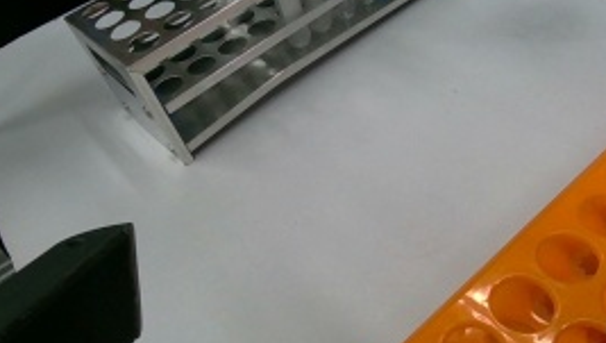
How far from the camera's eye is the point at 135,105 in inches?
12.60

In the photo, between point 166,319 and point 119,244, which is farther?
point 166,319

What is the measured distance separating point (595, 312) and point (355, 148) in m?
0.164

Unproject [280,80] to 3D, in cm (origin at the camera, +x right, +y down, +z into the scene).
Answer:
(-1.4, -5.9, 32.6)

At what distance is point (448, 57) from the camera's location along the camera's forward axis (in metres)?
0.318

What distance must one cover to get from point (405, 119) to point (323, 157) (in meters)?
0.053

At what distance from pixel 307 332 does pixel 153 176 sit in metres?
0.155

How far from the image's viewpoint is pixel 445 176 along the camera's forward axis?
0.250 meters

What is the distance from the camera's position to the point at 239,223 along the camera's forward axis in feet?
0.868

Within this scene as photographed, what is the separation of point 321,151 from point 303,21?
0.290ft

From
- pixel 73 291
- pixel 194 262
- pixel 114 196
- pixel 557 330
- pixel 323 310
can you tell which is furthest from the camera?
pixel 114 196

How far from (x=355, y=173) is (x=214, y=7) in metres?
0.121

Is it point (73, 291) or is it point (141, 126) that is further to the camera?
point (141, 126)

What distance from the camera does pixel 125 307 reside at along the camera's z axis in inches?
3.38

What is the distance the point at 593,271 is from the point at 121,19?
0.279m

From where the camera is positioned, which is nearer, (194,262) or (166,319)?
(166,319)

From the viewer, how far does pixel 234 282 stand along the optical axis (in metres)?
0.238

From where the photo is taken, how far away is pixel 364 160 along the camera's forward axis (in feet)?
0.898

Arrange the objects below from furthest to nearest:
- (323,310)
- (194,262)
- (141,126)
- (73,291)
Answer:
(141,126)
(194,262)
(323,310)
(73,291)

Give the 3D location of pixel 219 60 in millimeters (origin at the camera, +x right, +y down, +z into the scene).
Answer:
(-50, -66, 303)

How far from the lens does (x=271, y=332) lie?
214mm

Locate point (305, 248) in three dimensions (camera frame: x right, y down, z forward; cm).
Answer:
(0.1, 3.8, 24.2)

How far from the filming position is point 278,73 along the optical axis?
1.064 ft
